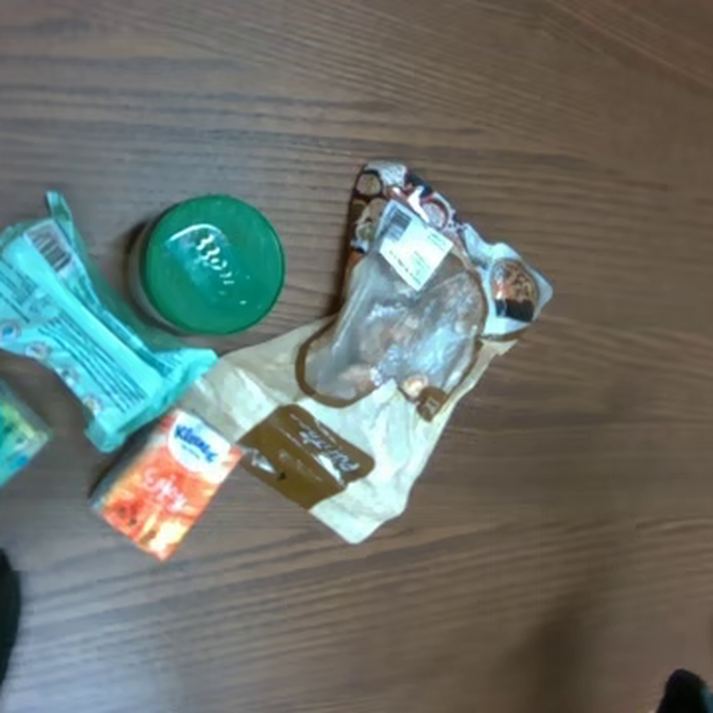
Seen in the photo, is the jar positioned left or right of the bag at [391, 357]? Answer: left
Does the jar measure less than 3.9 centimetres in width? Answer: no
